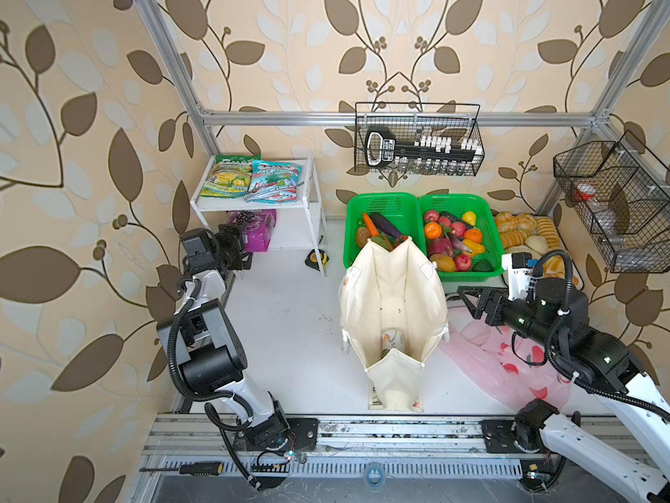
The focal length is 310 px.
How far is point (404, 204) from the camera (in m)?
1.161
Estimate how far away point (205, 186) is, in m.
0.816
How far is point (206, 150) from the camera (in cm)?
100.3
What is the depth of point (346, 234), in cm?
105.7
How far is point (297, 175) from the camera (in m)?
0.846
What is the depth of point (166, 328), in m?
0.466
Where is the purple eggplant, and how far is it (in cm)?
(381, 221), 116.0 cm
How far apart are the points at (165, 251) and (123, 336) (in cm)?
22.7
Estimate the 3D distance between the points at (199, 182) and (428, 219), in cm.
75.5
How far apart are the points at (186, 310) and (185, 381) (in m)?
0.107
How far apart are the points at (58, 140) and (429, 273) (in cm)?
75.1
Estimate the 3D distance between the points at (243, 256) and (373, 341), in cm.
45.1
